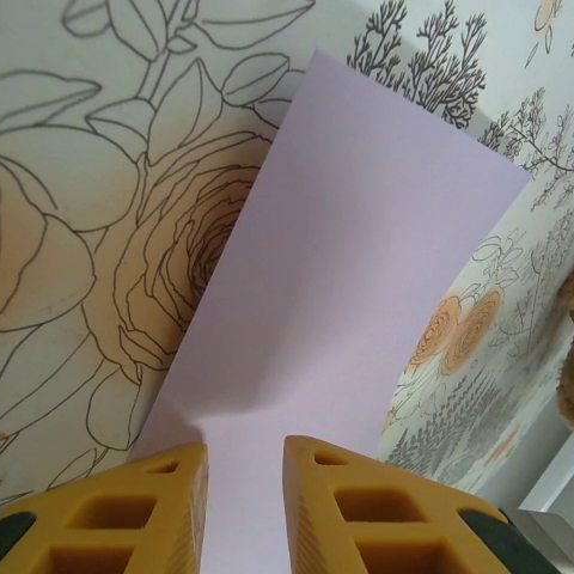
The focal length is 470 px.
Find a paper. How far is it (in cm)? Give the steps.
Pixel: (373, 202)
Opposite edges: (209, 495), (424, 111)
Size in pixels = √((424 − 209)² + (495 − 111)²) = 440 px
True size ≈ 8.4 cm
Distance from the camera = focal length × true size ÷ size in pixels = 470 × 8.4 ÷ 440 = 9.0 cm
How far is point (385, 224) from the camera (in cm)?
8.9
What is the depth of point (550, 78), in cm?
11.6
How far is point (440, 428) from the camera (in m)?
0.229
